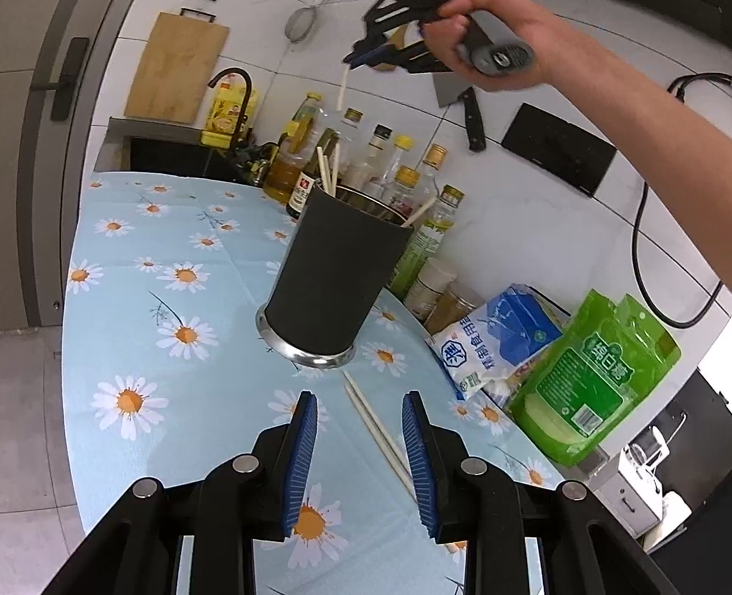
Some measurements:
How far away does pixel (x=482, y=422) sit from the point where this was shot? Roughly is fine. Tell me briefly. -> Estimated at 38 cm.
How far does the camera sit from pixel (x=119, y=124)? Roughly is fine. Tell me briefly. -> Looks like 76 cm.
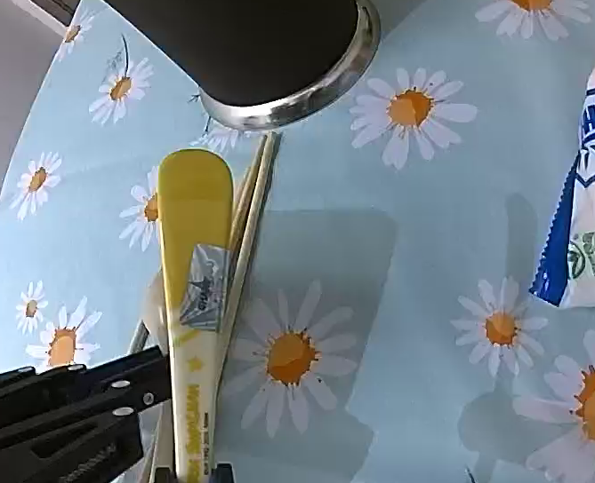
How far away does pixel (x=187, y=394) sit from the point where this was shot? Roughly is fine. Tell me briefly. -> Estimated at 11 cm.
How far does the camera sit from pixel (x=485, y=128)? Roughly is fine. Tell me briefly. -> Looks like 24 cm.
